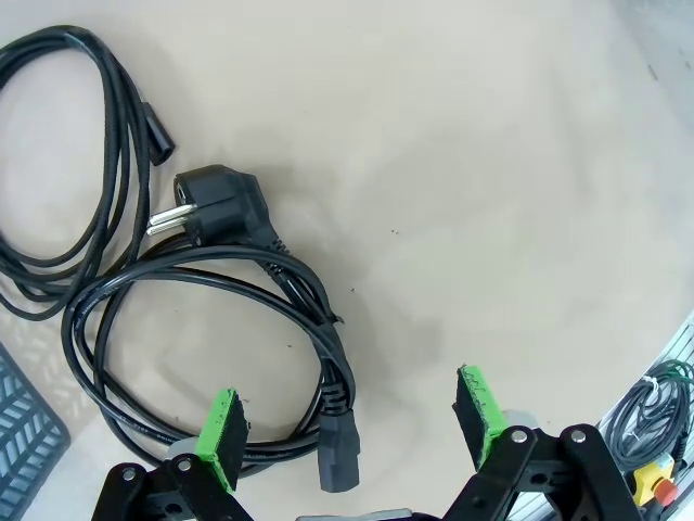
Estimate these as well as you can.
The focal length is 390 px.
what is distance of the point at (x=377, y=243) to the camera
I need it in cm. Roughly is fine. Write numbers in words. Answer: Twenty centimetres
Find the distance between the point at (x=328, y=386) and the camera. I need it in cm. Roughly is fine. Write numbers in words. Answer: Nineteen centimetres
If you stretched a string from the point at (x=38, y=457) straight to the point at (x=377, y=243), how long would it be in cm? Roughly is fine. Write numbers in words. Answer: Twenty-five centimetres
